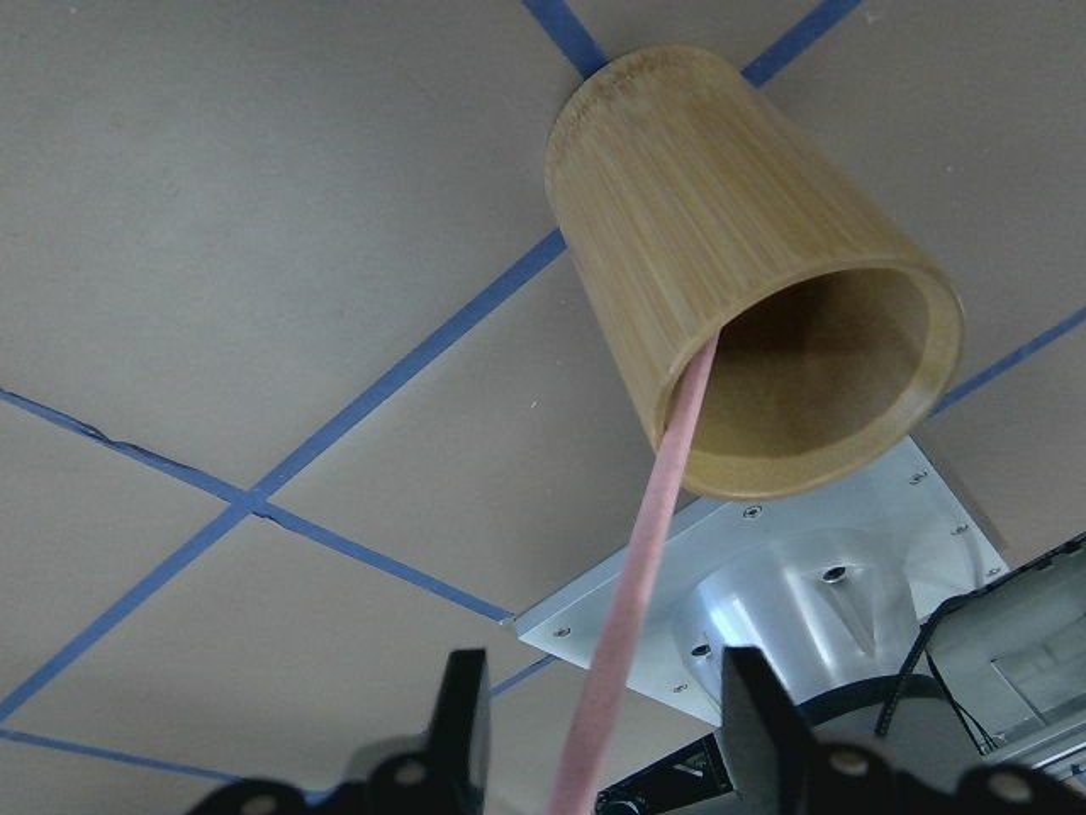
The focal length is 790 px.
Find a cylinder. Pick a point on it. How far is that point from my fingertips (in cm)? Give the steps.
Where the fingertips would meet: pixel (604, 692), depth ≈ 16.0 cm
Cylinder: pixel (706, 219), depth ≈ 19.1 cm
Forward = object depth − fingertip depth = 19.1 − 16.0 = 3.1 cm
Right of the fingertips ≈ 2.7 cm
Down from the fingertips ≈ -10.3 cm
Distance = √(forward² + right² + down²) = √(3.1² + 2.7² + (-10.3)²) = 11.1 cm
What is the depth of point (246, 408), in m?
0.325
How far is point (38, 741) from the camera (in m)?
0.462
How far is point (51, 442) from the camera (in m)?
0.314
